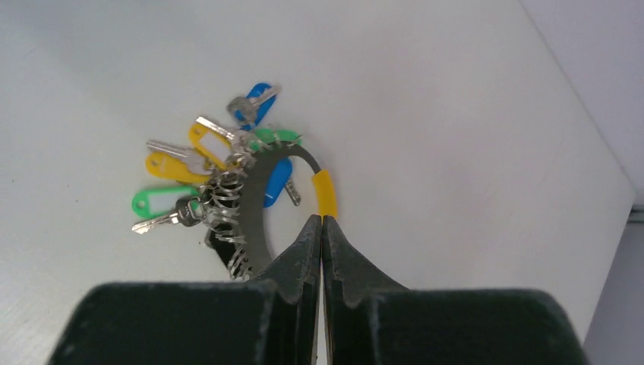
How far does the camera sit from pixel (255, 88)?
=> 29.3 centimeters
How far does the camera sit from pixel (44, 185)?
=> 22.4 centimeters
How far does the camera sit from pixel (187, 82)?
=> 26.9 centimeters
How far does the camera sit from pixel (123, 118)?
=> 24.7 centimeters
